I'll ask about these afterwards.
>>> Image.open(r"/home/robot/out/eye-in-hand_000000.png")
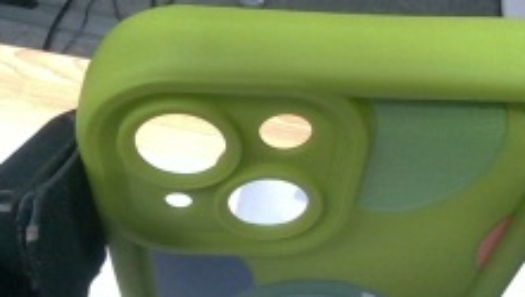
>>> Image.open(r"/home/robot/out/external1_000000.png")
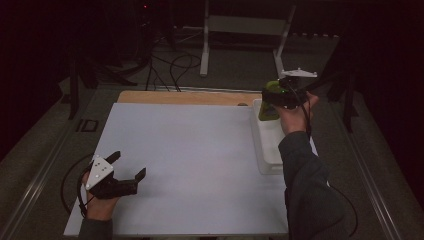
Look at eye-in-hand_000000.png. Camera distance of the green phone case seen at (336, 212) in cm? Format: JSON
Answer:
{"value_cm": 8.1}
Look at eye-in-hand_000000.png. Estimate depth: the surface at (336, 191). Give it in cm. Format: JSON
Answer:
{"value_cm": 7.8}
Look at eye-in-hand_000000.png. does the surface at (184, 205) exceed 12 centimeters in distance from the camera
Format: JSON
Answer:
{"value": false}
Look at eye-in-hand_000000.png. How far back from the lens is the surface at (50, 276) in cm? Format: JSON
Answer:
{"value_cm": 7.0}
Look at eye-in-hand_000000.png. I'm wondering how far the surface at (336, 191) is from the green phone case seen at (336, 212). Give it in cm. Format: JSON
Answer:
{"value_cm": 0.5}
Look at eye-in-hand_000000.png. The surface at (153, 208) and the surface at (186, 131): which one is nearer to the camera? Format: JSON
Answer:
{"value": "surface at (153, 208)"}
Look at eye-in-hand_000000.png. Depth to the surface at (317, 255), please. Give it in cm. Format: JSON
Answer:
{"value_cm": 9.0}
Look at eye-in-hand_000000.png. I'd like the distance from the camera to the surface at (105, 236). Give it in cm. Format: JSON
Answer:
{"value_cm": 8.9}
